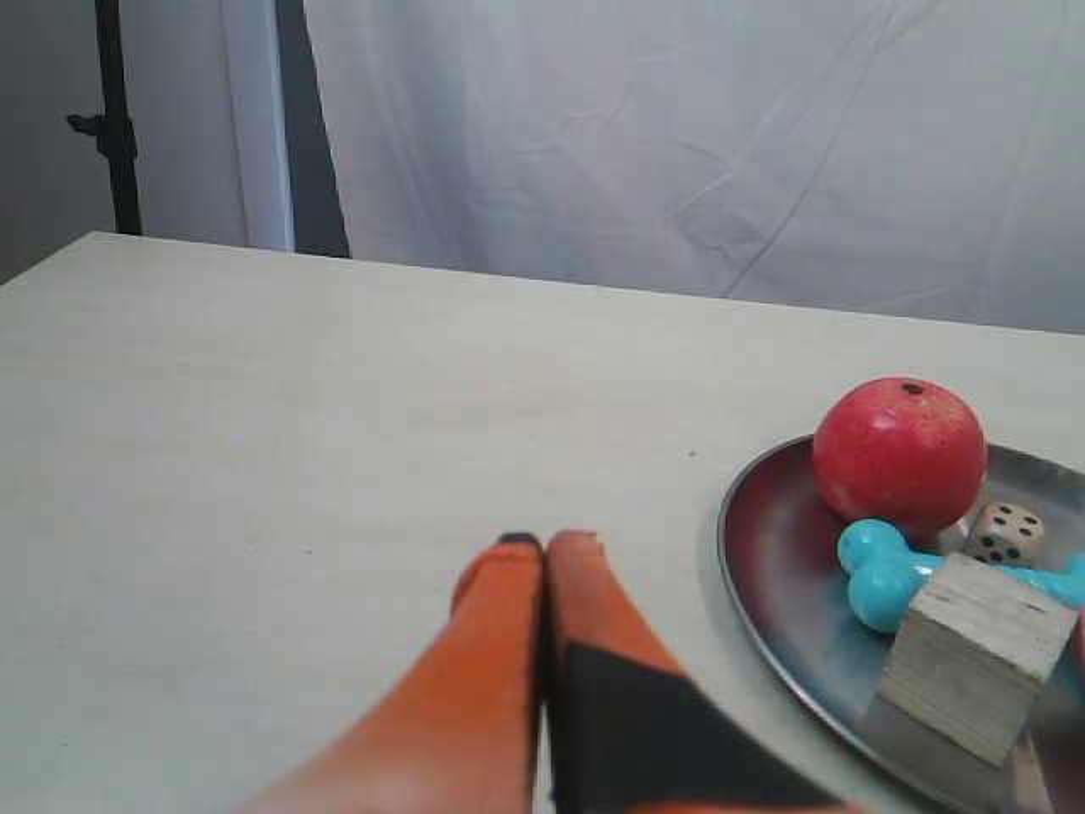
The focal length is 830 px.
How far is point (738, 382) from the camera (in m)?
0.585
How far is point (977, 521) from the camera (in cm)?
42.4
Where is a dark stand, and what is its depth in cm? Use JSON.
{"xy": [117, 119], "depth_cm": 73.6}
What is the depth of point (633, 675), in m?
0.080
